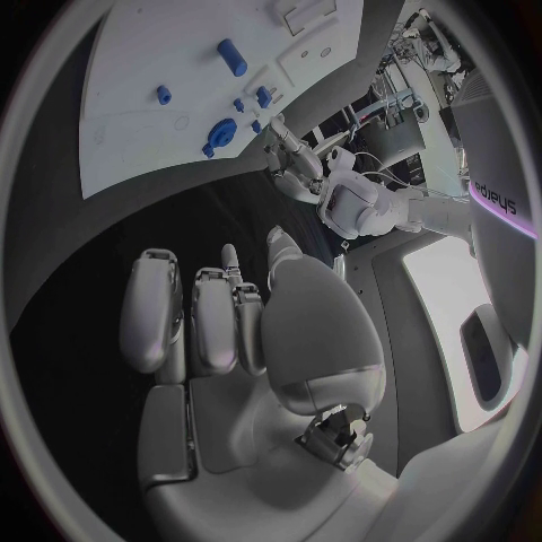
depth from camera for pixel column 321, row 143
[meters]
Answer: About 1.37 m.
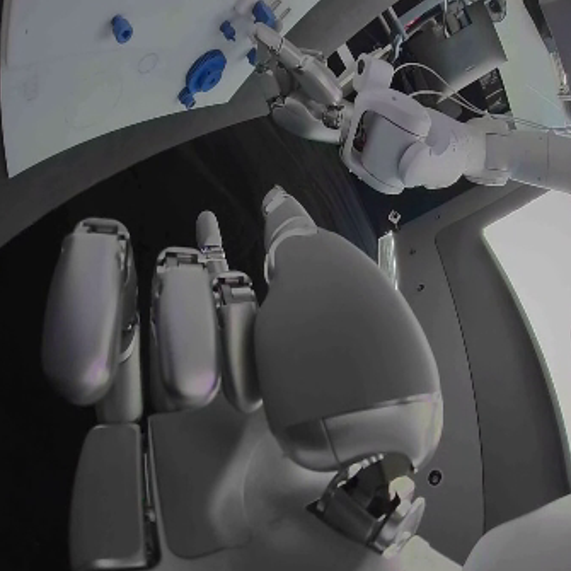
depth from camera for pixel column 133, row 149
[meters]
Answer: About 0.27 m.
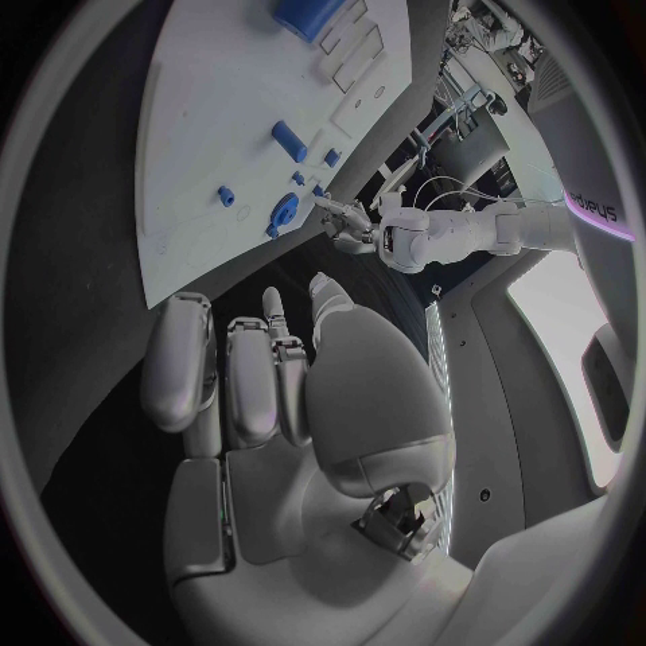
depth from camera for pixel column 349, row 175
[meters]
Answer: About 0.45 m.
